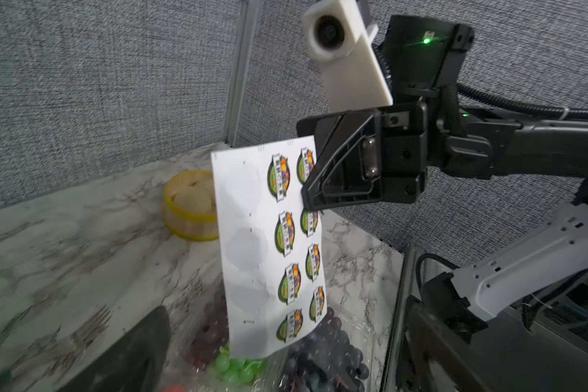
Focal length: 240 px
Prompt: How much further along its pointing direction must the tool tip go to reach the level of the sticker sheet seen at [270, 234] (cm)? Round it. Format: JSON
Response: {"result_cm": 3}

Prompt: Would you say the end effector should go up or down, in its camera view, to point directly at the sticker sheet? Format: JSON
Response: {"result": "up"}

